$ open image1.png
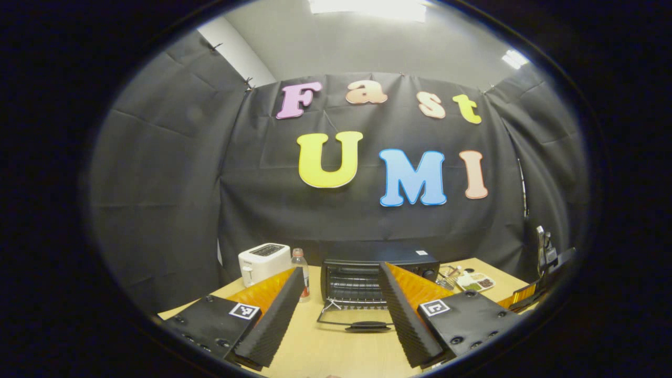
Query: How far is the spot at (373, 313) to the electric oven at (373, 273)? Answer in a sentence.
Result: distance from the spot at (373, 313) to the electric oven at (373, 273) is roughly 20.5 centimetres
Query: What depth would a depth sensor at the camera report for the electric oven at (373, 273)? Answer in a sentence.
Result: From where the picture was taken, the electric oven at (373, 273) is about 55.3 centimetres away.
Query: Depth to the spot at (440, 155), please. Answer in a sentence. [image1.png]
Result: Along the camera's viewing axis, the spot at (440, 155) is 75.2 centimetres out.
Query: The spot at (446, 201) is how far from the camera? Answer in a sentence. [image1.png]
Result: From where the picture was taken, the spot at (446, 201) is about 71.7 centimetres away.
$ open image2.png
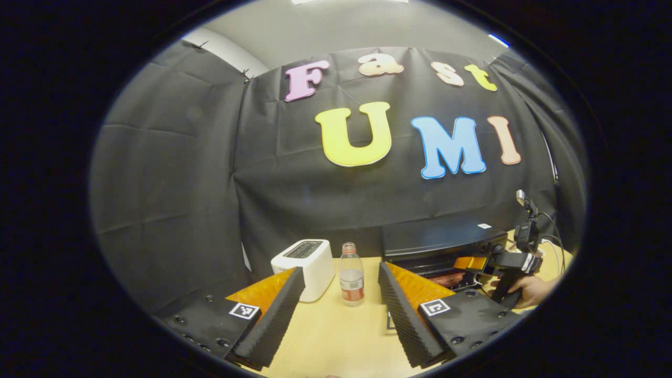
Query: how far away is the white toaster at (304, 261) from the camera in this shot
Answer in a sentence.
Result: The scene depth at the white toaster at (304, 261) is 39.1 centimetres.
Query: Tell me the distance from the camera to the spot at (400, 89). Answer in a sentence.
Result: The spot at (400, 89) lies at roughly 64.3 centimetres from the camera.
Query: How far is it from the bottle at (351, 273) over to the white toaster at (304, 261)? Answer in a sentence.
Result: Going straight from the bottle at (351, 273) to the white toaster at (304, 261) covers 12.8 centimetres.
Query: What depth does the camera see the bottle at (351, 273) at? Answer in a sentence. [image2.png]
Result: The camera sees the bottle at (351, 273) at a depth of 33.4 centimetres.
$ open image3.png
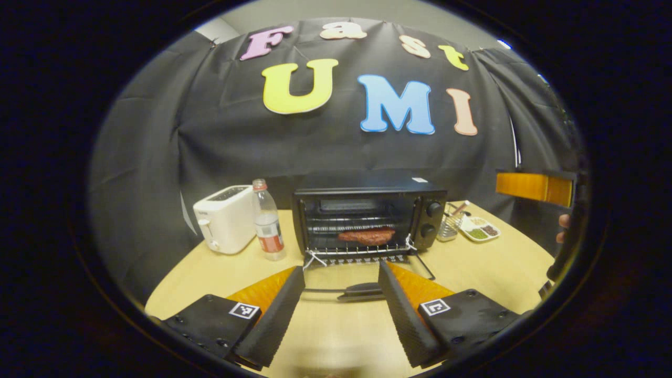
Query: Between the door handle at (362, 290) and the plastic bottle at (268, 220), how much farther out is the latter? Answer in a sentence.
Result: With the door handle at (362, 290) set to zero depth, the plastic bottle at (268, 220) sits at 9.3 centimetres.
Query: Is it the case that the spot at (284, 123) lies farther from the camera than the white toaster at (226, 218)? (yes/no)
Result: Yes
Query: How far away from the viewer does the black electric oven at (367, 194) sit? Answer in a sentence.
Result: The range from the camera to the black electric oven at (367, 194) is 31.3 centimetres.
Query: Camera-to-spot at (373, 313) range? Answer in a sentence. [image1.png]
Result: The spot at (373, 313) lies at roughly 35.8 centimetres from the camera.
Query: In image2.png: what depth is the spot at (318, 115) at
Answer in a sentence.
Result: From where the picture was taken, the spot at (318, 115) is about 72.2 centimetres away.
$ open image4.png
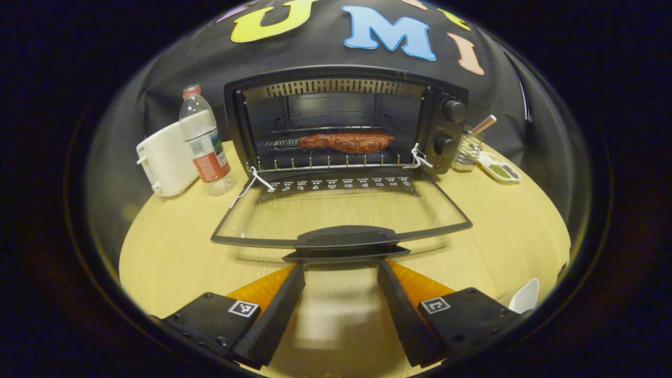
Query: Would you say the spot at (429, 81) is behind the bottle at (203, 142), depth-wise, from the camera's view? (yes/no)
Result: No
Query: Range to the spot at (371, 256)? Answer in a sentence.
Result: From where the picture was taken, the spot at (371, 256) is about 12.4 centimetres away.
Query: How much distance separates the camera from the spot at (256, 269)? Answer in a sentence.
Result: The distance from the camera to the spot at (256, 269) comes out to 13.9 centimetres.
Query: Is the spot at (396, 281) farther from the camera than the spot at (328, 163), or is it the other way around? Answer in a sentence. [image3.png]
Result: Of the spot at (396, 281) and the spot at (328, 163), the one farther from the camera is the spot at (328, 163).
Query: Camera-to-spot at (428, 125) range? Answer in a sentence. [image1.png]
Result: The distance from the camera to the spot at (428, 125) comes out to 78.7 centimetres.
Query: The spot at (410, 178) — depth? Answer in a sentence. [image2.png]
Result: Measured from the camera, the spot at (410, 178) is 63.0 centimetres away.
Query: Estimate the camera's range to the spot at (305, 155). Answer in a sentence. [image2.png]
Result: Seen from the camera, the spot at (305, 155) lies at a depth of 71.2 centimetres.
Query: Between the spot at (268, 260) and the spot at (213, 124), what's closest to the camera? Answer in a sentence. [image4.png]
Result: Out of the spot at (268, 260) and the spot at (213, 124), closest to the camera is the spot at (268, 260).
